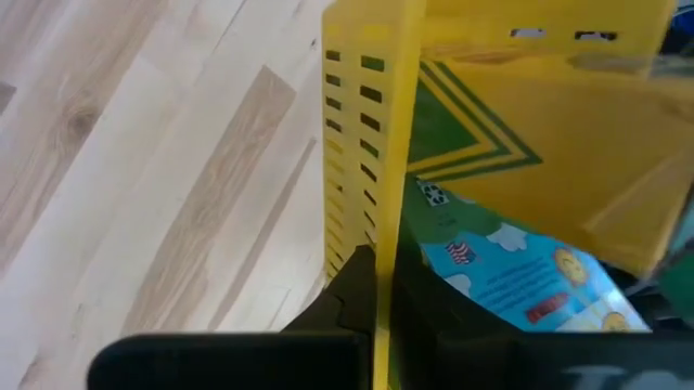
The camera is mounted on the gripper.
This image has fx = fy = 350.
Determine whether the spot at pixel [248, 36] is positioned farther from the camera than the spot at pixel [22, 36]. (yes/no) Yes.
What is the distance between the camera and the spot at pixel [58, 121]? Approximately 0.233 m.
The spot at pixel [99, 219] vs the spot at pixel [397, 271], which is nearer the lens? It looks like the spot at pixel [397, 271] is nearer.
